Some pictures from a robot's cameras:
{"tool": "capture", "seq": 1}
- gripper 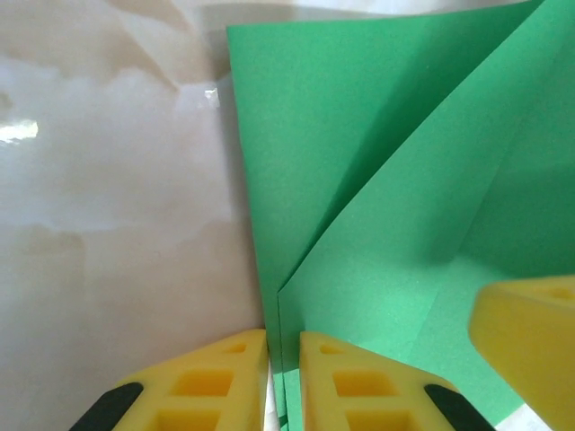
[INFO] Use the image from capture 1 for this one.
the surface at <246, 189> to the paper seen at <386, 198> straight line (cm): 3.5
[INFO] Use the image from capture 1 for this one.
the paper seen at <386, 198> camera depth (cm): 8.8
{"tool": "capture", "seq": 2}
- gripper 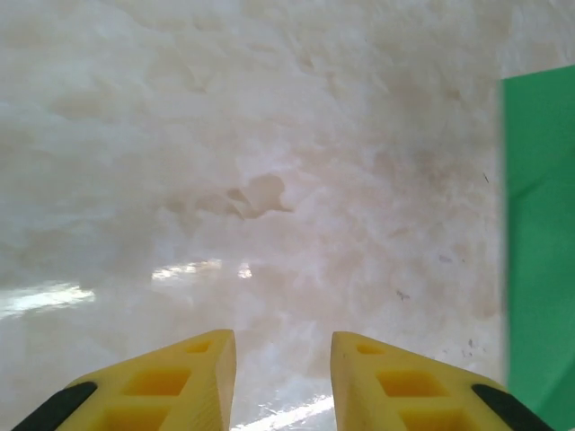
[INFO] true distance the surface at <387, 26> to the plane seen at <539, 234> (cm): 23.5
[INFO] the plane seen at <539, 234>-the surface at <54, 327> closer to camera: surface at <54, 327>
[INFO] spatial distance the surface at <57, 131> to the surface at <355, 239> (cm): 19.4
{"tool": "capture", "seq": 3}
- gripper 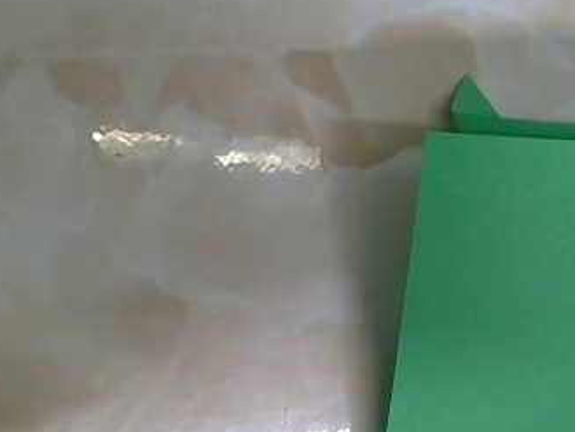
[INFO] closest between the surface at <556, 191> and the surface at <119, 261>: surface at <119, 261>
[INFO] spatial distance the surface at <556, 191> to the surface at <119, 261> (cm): 8.4
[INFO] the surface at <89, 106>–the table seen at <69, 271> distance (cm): 2.6
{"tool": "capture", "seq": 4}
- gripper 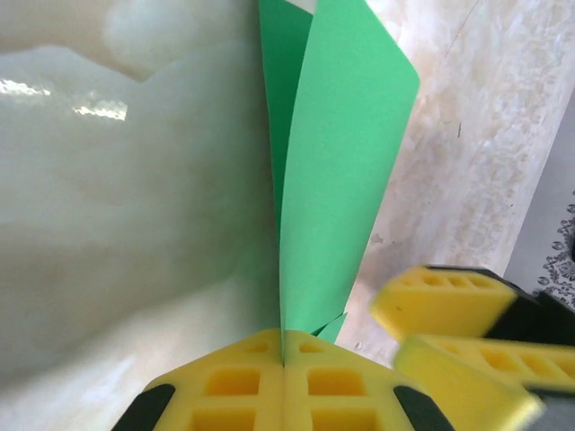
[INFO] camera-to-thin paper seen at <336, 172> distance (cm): 11.7
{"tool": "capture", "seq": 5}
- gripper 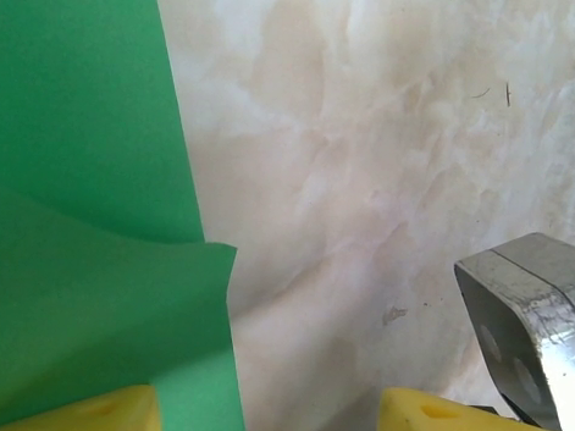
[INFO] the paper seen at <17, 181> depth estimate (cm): 6.7
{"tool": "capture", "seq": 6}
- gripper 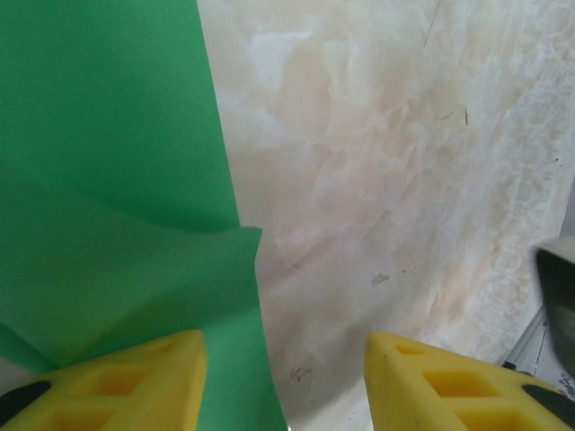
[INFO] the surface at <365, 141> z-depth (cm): 12.4
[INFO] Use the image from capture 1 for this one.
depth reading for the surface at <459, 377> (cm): 12.5
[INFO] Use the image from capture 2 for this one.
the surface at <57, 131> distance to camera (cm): 18.6
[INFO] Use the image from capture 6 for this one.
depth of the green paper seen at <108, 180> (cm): 6.9
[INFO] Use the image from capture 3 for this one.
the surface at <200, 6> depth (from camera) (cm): 11.1
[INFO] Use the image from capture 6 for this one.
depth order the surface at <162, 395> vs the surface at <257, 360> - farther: surface at <257, 360>
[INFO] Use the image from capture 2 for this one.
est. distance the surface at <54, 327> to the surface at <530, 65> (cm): 48.2
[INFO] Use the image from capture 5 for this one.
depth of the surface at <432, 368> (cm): 18.8
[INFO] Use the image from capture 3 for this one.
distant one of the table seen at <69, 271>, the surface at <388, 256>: surface at <388, 256>
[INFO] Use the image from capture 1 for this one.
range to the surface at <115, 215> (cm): 7.0
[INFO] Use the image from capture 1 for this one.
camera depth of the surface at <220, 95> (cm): 7.0
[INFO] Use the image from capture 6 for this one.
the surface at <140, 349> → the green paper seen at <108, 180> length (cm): 3.8
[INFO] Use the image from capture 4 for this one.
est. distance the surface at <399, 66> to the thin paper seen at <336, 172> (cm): 5.0
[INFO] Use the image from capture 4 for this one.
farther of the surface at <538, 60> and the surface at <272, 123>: surface at <538, 60>
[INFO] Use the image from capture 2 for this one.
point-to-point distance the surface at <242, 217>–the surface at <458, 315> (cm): 19.3
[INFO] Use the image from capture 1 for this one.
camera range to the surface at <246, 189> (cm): 7.9
